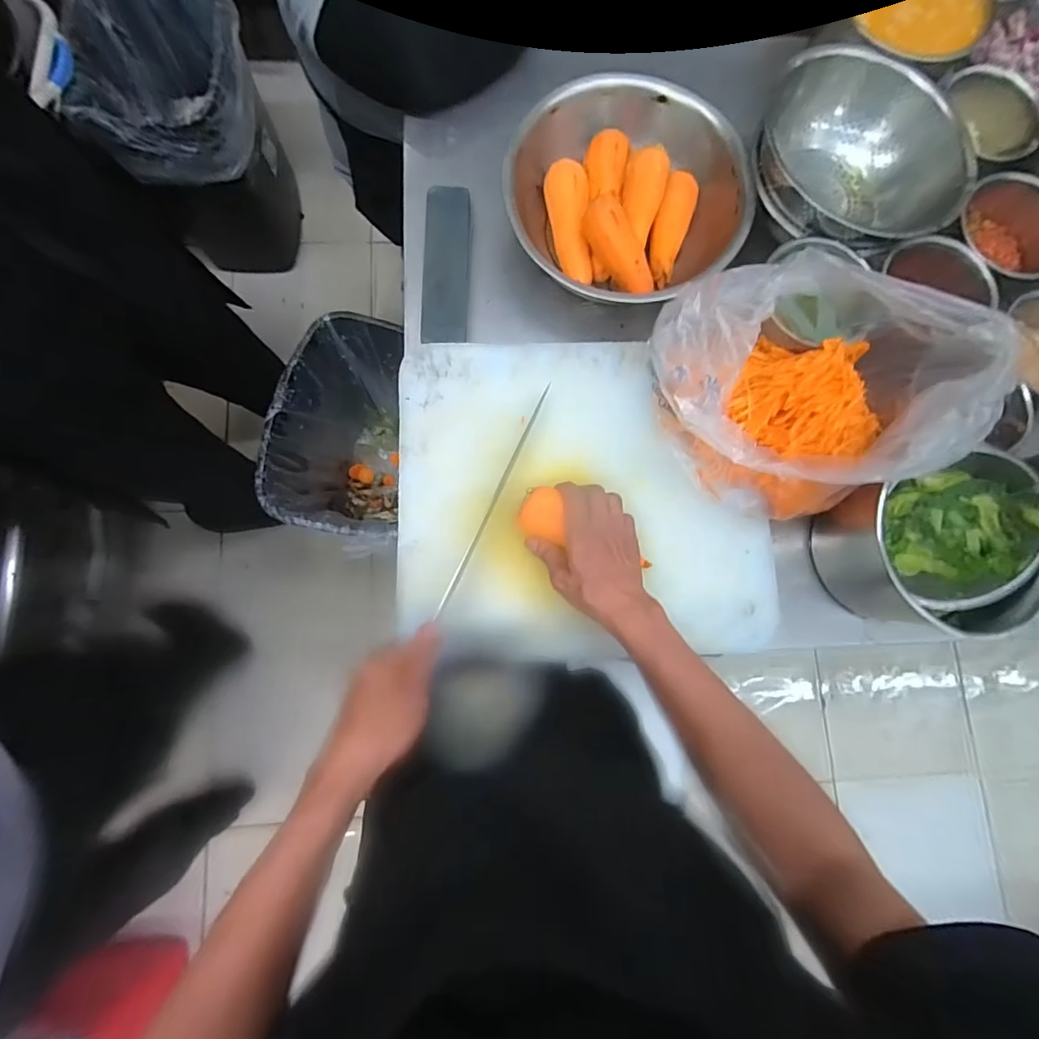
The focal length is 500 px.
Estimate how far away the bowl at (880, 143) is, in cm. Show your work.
Opposite edges: (757, 159), (976, 159)
Physical span ~ 23.8 cm
Span in the image = 976 - 757 = 219 px
Depth = focal length * physical span / span in the image = 500 * 23.8 / 219 = 54.3 cm
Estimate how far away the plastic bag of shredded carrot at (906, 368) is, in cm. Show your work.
Opposite edges: (653, 379), (1018, 379)
Physical span ~ 33.6 cm
Span in the image = 1018 - 653 = 365 px
Depth = focal length * physical span / span in the image = 500 * 33.6 / 365 = 46.0 cm
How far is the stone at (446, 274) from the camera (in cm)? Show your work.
Opposite edges: (450, 186), (443, 343)
Physical span ~ 18.2 cm
Span in the image = sqrt((450 - 443)**2 + (343 - 186)**2) = 157 px
Depth = focal length * physical span / span in the image = 500 * 18.2 / 157 = 58.0 cm
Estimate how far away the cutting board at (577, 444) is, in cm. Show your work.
Opposite edges: (398, 532), (770, 532)
Physical span ~ 39.8 cm
Span in the image = 770 - 398 = 372 px
Depth = focal length * physical span / span in the image = 500 * 39.8 / 372 = 53.5 cm
